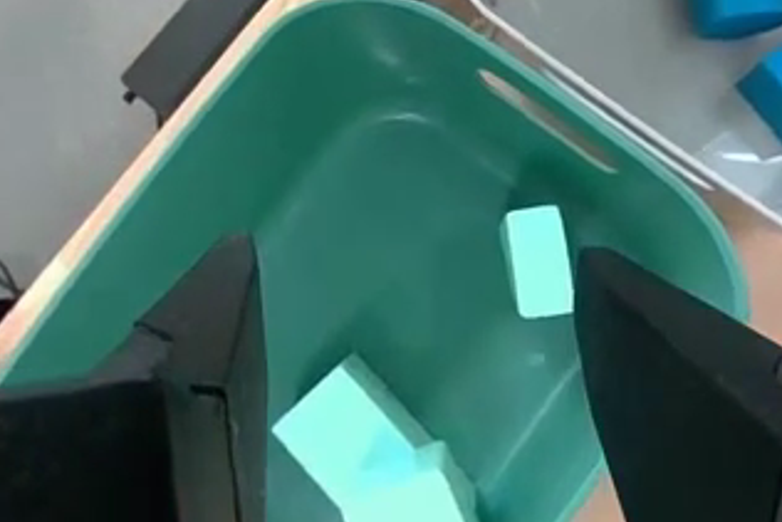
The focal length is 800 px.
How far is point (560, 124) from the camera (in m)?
0.220
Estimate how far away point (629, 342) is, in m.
0.085
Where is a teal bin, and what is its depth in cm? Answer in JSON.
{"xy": [382, 132], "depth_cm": 28.5}
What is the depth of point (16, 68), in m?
1.241
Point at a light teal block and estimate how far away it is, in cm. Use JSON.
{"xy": [535, 226], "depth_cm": 21.8}
